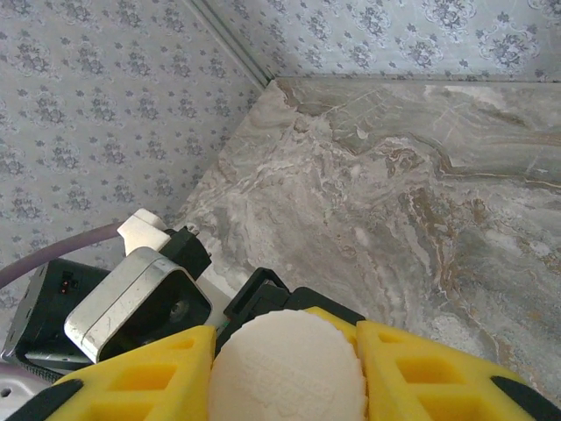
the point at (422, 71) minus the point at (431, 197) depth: 11.1 centimetres.
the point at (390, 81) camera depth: 56.0 centimetres.
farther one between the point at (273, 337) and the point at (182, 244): The point at (182, 244).
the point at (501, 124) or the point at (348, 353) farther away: The point at (501, 124).
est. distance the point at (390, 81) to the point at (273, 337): 56.4 centimetres.
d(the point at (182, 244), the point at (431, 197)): 34.3 centimetres.
